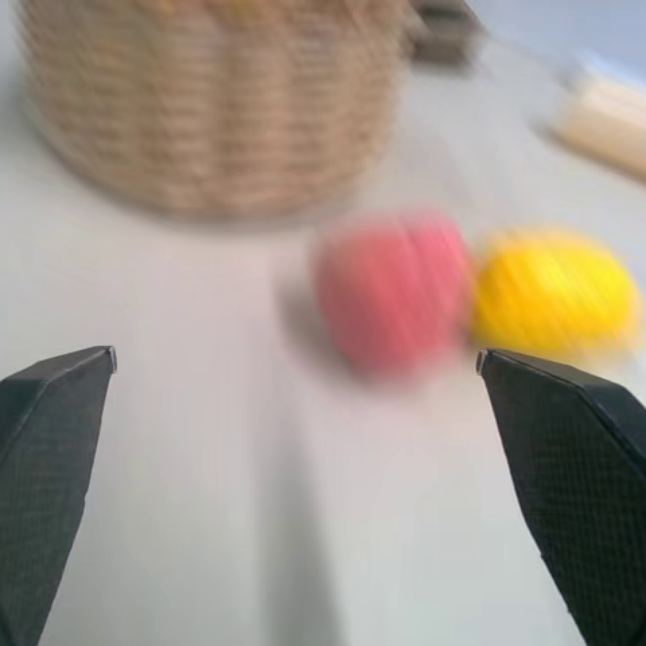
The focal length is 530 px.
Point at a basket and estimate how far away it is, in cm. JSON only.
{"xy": [202, 115], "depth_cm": 22.4}
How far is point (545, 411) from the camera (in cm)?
8.0
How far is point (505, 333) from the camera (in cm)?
22.5
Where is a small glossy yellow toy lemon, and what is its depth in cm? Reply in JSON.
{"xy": [555, 295], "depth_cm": 21.6}
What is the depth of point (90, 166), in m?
0.259
